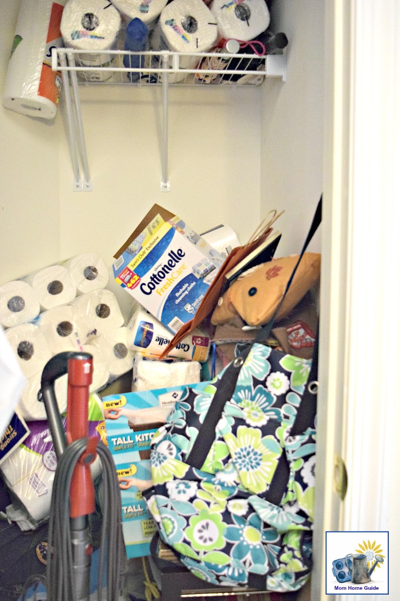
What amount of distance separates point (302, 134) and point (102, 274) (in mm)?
817

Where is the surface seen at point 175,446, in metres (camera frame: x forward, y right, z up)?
(0.98, -0.05, -0.30)

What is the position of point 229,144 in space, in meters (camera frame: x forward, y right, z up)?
(1.95, 0.12, 0.64)

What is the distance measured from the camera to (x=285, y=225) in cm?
154

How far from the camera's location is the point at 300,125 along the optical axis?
138cm

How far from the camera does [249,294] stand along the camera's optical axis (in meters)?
1.18

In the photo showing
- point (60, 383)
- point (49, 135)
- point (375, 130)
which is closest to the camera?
point (375, 130)

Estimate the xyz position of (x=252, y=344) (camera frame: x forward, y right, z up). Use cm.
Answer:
(104, 12, -10)

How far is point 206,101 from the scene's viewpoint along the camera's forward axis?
1.93m

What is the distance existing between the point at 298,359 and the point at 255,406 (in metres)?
0.13

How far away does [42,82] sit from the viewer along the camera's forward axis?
60.9 inches

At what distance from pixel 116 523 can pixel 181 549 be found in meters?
0.19

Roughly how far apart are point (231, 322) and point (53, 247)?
0.92 meters

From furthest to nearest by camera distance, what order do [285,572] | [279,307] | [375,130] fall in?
[279,307], [285,572], [375,130]

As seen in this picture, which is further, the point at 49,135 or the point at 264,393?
the point at 49,135

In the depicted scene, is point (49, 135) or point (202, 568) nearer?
point (202, 568)

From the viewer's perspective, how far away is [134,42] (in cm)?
148

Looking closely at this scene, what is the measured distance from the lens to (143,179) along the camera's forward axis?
193cm

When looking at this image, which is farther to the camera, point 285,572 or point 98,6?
point 98,6

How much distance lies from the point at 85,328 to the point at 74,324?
38 mm

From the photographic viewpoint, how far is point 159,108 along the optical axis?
6.27ft

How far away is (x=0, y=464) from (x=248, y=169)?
4.63 feet

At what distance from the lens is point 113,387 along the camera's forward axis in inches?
72.3
